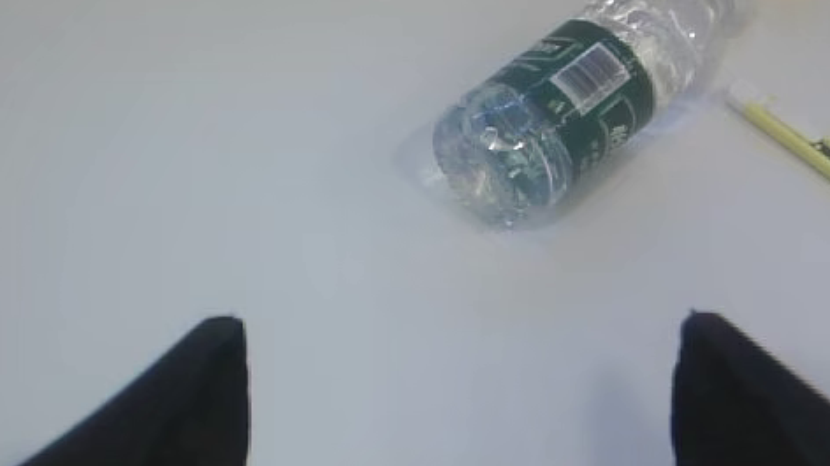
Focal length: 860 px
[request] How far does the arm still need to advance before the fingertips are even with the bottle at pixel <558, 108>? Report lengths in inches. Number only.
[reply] 9.1
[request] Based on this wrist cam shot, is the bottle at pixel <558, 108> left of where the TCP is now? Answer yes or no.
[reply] No
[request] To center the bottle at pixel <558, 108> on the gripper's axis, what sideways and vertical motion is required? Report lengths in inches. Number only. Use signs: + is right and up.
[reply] [1.7, -1.4]
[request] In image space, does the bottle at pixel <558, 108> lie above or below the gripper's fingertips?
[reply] Above
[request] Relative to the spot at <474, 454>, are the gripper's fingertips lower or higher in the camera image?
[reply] Higher
